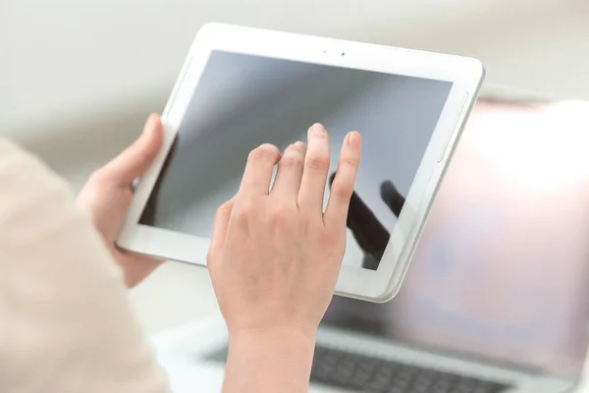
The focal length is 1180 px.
Does the tablet at 280,112 fit in 0.4 meters of space side to side?
1. No
2. Yes
2.
Find the depth of the tablet at 280,112.
1. 1.385 meters
2. 2.026 meters
3. 0.946 meters
3.
